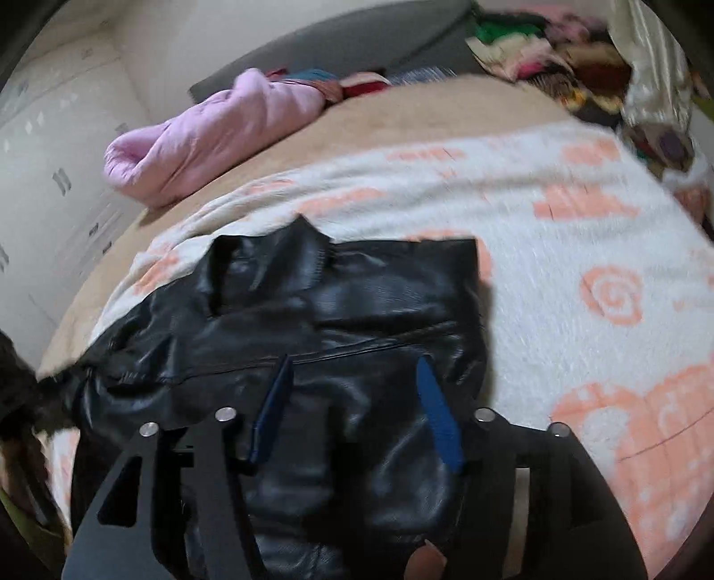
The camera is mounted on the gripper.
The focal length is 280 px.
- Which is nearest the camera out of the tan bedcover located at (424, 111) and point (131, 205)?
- the tan bedcover located at (424, 111)
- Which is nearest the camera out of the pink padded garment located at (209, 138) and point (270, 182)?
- point (270, 182)
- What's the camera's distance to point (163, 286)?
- 31.1 cm
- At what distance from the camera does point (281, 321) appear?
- 18.0 cm
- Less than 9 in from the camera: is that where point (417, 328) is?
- yes
